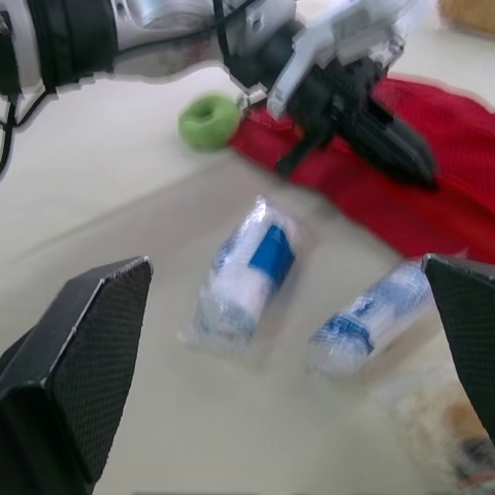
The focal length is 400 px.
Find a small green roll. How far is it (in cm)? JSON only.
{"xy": [208, 118], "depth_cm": 35.9}
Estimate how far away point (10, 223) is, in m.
0.31
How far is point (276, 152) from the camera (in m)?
0.32
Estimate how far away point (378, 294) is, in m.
0.20
